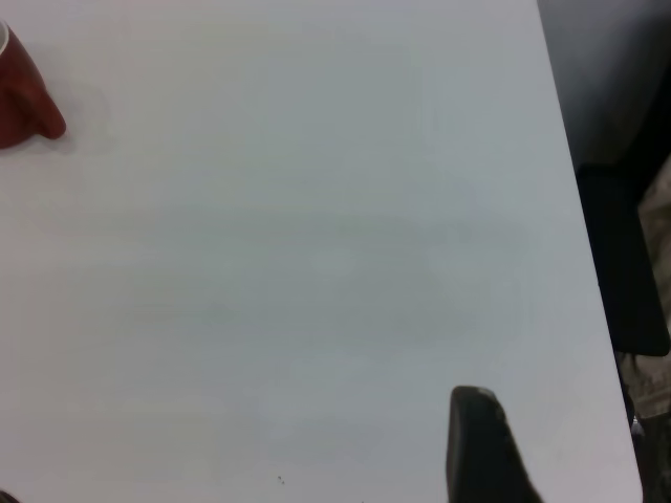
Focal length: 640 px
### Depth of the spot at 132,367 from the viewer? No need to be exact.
45cm.

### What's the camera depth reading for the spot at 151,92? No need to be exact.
57cm.

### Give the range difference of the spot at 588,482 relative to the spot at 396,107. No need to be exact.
-15cm.

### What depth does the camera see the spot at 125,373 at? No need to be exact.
45cm.

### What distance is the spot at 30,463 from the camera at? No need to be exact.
42cm.

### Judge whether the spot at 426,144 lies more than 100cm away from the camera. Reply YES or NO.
NO.

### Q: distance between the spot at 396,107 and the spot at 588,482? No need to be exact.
33cm.

